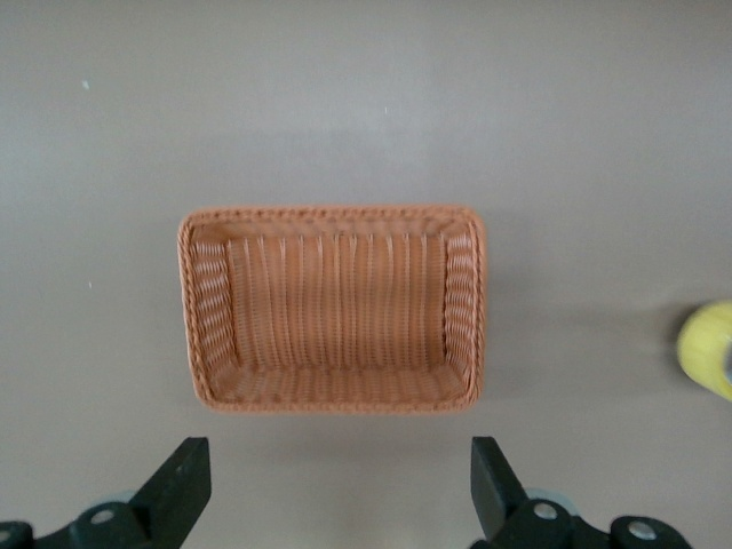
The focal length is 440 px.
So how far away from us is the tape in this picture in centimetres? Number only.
50.3
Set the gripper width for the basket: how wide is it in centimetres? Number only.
23.6
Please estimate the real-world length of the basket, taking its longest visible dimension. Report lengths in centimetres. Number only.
33.7
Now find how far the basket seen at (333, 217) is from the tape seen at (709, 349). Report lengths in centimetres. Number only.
45.4
